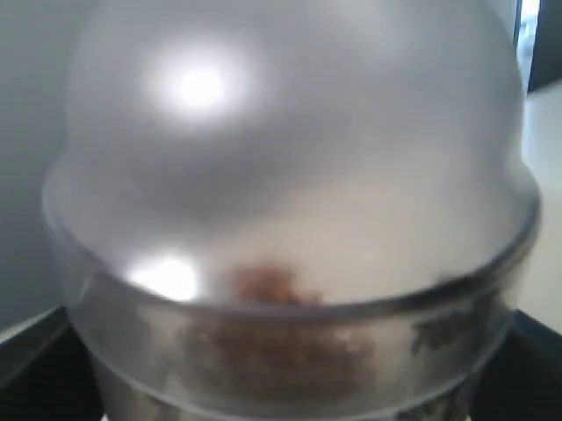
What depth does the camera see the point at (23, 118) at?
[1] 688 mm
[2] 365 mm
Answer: [1]
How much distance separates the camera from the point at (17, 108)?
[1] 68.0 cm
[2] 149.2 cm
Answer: [1]
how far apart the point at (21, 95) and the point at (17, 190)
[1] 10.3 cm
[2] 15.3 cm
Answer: [2]
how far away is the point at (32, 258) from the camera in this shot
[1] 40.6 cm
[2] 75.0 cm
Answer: [2]
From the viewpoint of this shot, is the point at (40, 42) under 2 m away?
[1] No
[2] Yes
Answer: [2]
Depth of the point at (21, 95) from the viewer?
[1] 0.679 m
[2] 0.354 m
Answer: [1]
